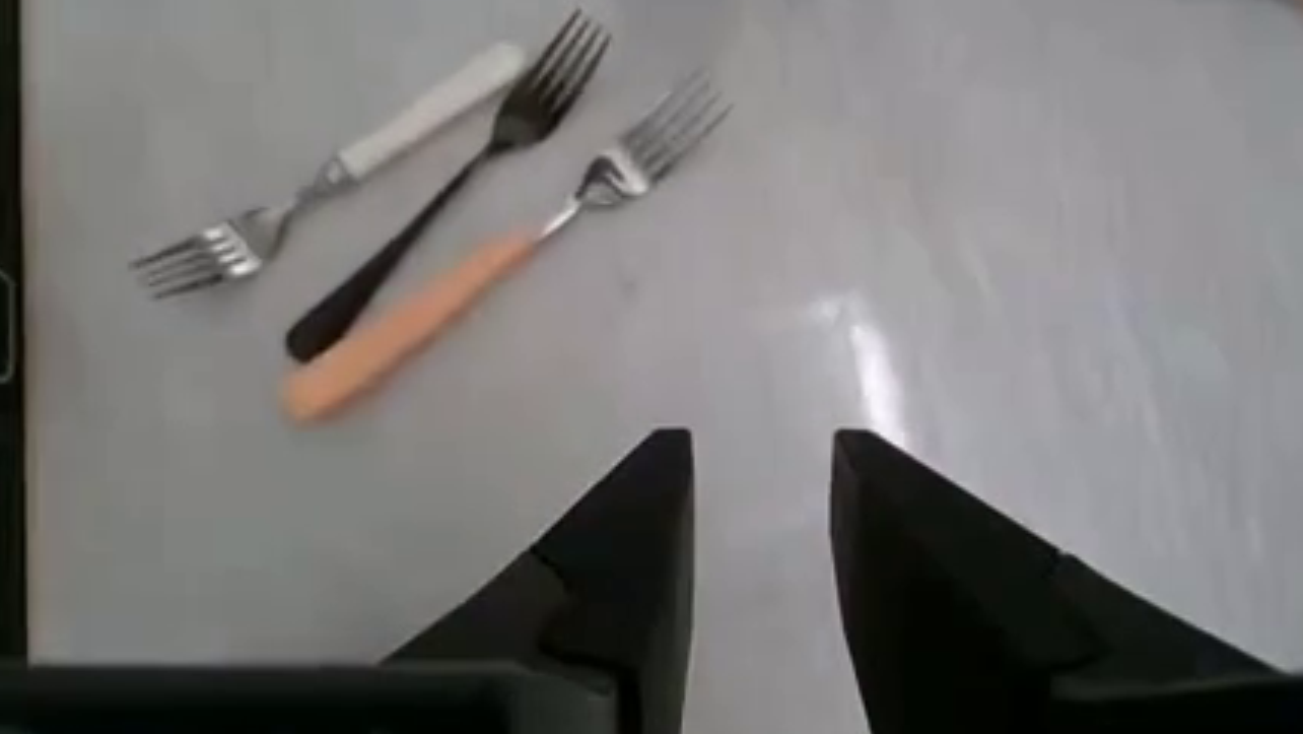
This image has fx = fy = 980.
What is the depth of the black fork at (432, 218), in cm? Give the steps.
True size ≈ 18.0 cm
Endpoints: (306, 360), (602, 29)
Apparent size = √((602 - 306)² + (360 - 29)²) = 444 px
Depth = focal length × true size / apparent size = 980 × 18.0 / 444 = 39.7 cm
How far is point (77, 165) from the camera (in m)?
0.39
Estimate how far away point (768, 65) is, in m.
0.41
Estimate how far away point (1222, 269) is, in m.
0.40
